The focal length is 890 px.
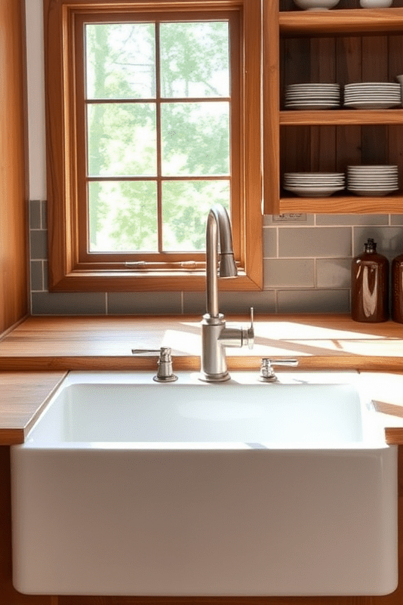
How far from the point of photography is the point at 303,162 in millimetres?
2790

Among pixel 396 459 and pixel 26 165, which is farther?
pixel 26 165

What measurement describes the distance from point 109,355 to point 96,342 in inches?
6.8

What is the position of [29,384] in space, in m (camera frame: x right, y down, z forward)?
(-0.42, 0.20, 2.22)

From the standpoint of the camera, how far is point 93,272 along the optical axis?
292 centimetres

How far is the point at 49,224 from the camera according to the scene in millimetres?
2882

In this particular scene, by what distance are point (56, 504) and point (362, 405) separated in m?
0.72

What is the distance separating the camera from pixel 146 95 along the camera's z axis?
2.89m

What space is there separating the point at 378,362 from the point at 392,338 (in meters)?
0.21

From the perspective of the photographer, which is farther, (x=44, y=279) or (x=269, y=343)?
(x=44, y=279)

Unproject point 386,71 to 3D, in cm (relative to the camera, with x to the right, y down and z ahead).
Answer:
(57, -71, 273)

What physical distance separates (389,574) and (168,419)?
2.26ft

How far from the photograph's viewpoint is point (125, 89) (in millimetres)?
2892

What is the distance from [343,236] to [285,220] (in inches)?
7.5

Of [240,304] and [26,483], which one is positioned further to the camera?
[240,304]

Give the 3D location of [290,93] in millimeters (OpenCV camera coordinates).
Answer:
(262, -613, 2590)

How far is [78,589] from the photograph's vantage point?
1.85 m

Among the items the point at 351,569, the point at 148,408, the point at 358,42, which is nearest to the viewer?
the point at 351,569

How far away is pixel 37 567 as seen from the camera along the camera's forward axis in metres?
1.85

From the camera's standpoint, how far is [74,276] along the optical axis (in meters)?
2.90

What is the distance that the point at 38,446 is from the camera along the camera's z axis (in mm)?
1846

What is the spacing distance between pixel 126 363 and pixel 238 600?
684 millimetres

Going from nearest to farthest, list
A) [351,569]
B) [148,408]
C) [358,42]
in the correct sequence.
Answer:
[351,569] → [148,408] → [358,42]
